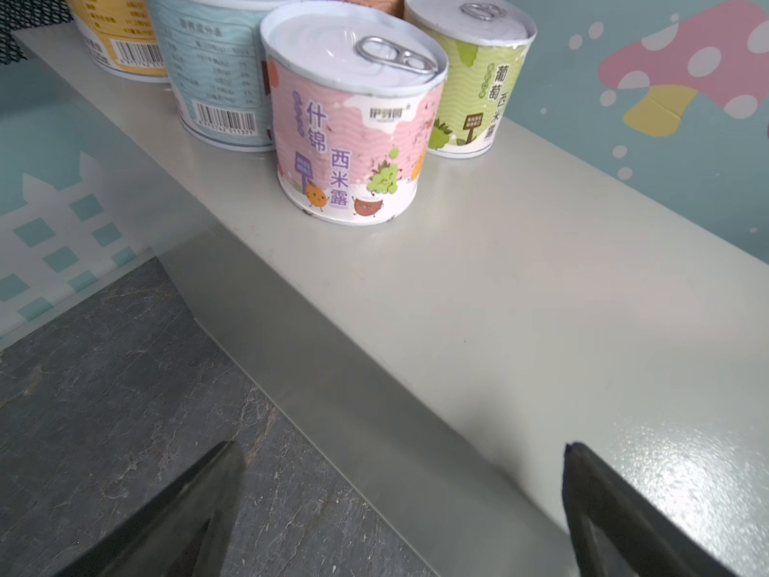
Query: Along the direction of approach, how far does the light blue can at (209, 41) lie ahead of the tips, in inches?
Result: 4.0
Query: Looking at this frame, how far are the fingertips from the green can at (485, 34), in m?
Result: 0.182
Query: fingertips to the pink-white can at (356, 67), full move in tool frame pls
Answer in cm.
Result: left by 1.4, up by 10.0, forward by 8.0
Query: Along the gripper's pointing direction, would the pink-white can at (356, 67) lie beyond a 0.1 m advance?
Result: No.
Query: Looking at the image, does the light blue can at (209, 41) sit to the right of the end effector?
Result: No.
